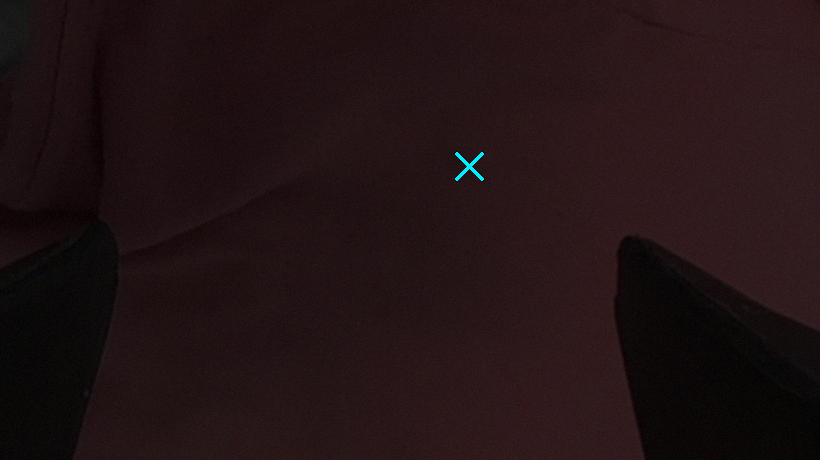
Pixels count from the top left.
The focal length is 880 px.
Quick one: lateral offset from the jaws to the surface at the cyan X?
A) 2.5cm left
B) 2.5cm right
B
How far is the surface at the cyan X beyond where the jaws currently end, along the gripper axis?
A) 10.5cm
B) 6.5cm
B
